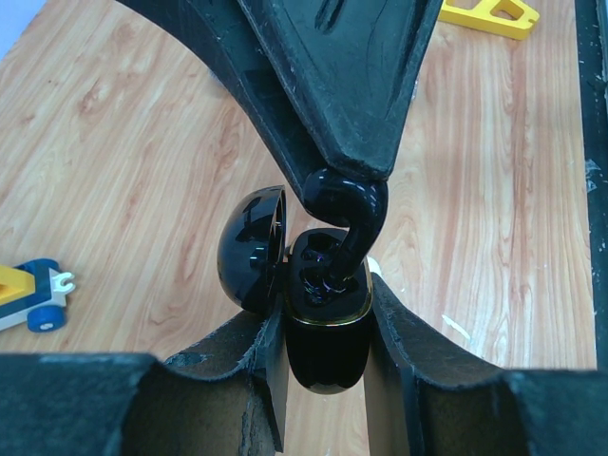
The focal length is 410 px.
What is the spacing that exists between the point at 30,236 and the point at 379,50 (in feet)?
1.46

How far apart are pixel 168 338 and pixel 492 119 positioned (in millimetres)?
389

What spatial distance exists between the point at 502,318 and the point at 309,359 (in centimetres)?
28.7

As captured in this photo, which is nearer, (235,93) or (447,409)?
(447,409)

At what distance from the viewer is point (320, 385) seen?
111 millimetres

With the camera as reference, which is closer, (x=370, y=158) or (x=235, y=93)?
(x=370, y=158)

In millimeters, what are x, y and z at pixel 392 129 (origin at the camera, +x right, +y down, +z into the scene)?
(18, -20, 83)

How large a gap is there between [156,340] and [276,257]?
0.30 m

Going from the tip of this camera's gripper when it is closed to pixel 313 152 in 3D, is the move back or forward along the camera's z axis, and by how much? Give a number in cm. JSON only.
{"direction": "back", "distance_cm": 5.2}

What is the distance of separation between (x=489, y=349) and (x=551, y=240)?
12.0 centimetres

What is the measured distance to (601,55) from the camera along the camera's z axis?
463 mm

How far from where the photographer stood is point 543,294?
1.112 feet

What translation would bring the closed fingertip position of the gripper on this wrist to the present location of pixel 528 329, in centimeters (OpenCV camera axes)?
(17.8, 6.6, 17.9)

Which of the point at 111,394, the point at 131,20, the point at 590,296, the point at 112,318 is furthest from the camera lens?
the point at 131,20

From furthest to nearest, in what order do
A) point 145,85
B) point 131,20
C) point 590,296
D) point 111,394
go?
point 131,20 > point 145,85 > point 590,296 > point 111,394

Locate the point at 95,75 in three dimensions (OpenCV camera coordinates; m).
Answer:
(-0.255, -0.187, 0.522)

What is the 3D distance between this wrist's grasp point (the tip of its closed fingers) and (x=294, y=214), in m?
0.26

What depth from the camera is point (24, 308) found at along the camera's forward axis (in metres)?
0.36

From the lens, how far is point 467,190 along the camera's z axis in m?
0.39

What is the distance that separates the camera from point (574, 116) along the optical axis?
16.40 inches

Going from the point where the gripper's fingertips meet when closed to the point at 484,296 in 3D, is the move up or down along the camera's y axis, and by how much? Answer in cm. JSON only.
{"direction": "down", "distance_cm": 4.1}

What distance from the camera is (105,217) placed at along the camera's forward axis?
427 millimetres

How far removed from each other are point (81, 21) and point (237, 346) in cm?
64.1

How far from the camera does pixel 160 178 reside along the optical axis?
17.36 inches

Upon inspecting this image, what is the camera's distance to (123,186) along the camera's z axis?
17.37 inches

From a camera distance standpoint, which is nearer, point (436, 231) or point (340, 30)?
point (340, 30)

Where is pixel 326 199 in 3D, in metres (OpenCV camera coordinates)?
(0.005, -0.006, 0.087)
